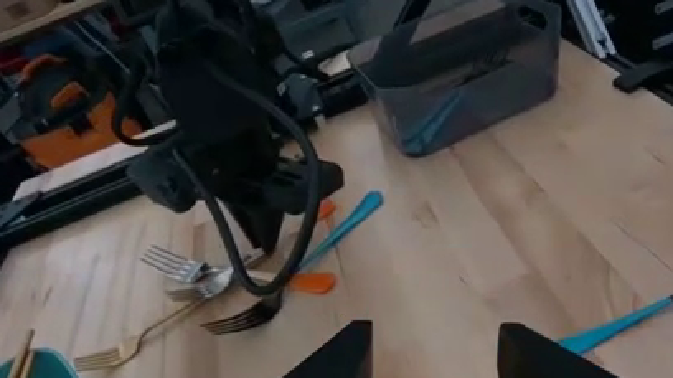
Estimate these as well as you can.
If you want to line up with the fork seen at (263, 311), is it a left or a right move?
left
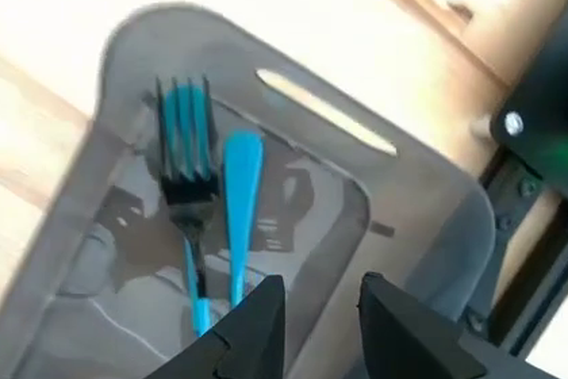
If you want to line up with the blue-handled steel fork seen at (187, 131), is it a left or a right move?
left
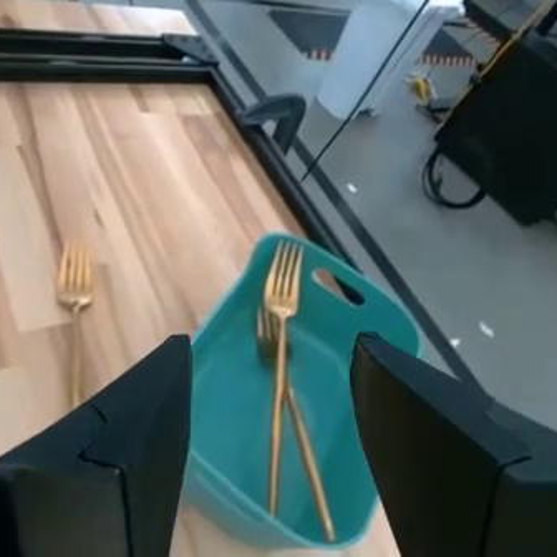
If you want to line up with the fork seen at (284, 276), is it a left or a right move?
right
